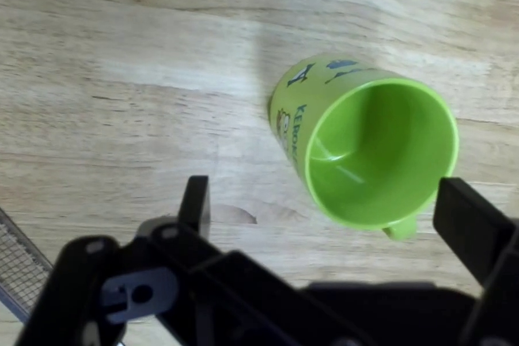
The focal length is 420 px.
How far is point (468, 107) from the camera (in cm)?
32.5
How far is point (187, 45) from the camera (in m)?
0.28
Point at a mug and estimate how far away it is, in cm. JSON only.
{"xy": [362, 125], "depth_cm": 31.0}
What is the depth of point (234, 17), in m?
0.28
